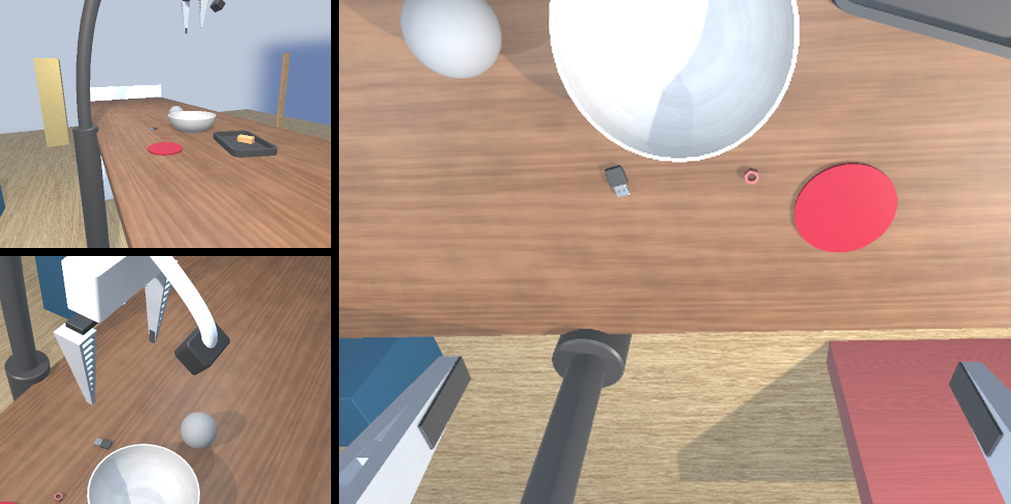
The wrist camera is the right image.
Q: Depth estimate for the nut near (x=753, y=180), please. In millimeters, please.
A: 438 millimeters
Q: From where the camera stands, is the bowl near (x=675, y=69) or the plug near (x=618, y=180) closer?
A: The bowl
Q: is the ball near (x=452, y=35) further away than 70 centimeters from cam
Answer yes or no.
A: No
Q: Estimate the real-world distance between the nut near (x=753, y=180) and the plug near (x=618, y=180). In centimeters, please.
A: 12.9 centimeters
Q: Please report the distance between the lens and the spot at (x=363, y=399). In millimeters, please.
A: 1589 millimeters
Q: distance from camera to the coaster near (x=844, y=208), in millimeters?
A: 447 millimeters
